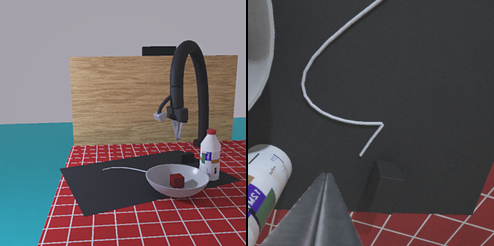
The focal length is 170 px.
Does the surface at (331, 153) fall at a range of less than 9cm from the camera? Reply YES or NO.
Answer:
NO
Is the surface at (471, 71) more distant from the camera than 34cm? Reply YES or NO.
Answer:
NO
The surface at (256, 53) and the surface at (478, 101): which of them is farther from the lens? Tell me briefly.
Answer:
The surface at (478, 101).
